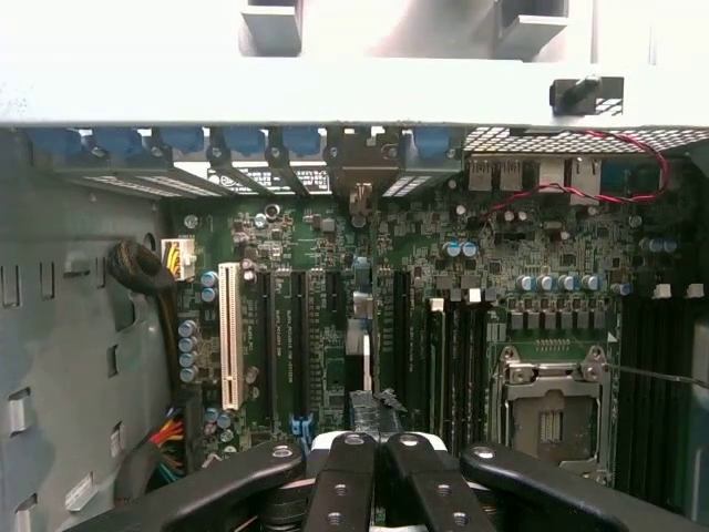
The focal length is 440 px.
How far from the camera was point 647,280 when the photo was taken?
266 millimetres

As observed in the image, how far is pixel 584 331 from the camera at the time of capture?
0.270m

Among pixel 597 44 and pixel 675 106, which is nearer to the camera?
pixel 675 106

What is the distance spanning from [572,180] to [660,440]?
18.0 cm

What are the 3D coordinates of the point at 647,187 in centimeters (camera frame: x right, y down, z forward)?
(17.9, -5.1, 26.2)

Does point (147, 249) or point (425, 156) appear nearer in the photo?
point (425, 156)

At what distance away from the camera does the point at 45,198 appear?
15.8 cm

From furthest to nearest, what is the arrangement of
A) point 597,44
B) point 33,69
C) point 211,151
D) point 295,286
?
1. point 597,44
2. point 295,286
3. point 211,151
4. point 33,69

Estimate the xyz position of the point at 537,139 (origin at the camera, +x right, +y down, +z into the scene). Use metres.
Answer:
(0.083, -0.060, 0.195)

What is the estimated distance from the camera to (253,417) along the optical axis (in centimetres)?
26.8

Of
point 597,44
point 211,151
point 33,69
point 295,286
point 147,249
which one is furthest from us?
point 597,44

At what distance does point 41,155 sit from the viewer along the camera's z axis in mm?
149

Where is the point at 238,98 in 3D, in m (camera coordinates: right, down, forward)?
(-0.029, -0.044, 0.109)

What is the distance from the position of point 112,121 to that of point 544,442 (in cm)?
28.4

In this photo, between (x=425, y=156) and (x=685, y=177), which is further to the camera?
(x=685, y=177)

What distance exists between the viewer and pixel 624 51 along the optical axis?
279 mm

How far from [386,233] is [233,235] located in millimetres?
90

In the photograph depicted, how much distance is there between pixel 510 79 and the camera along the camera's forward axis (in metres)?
0.111

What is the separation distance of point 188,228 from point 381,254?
0.116m

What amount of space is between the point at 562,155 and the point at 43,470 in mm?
270

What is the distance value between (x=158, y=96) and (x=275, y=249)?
0.513 ft

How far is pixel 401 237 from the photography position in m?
0.264

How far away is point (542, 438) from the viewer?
0.272 metres
